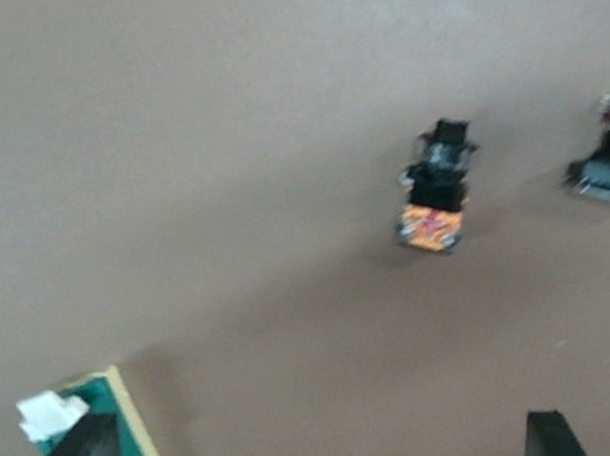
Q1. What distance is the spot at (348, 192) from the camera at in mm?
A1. Somewhere near 439 mm.

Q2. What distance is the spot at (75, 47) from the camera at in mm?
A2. Somewhere near 447 mm.

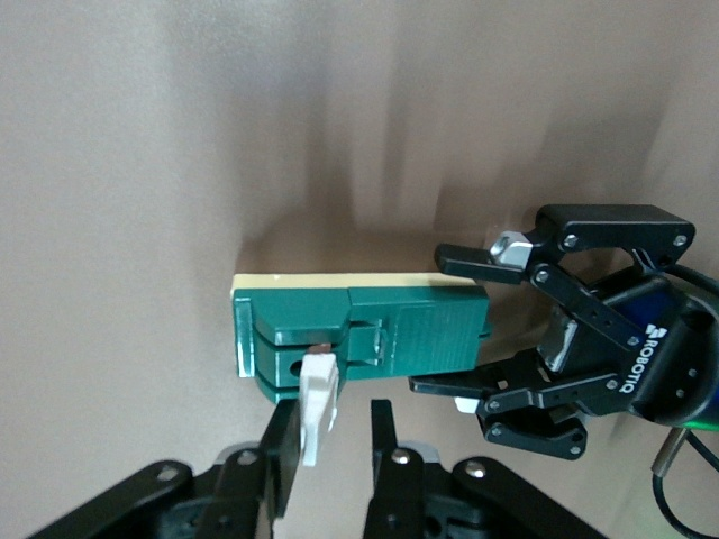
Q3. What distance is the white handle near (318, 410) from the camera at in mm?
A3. Somewhere near 143 mm.

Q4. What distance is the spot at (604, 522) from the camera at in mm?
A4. Somewhere near 356 mm.

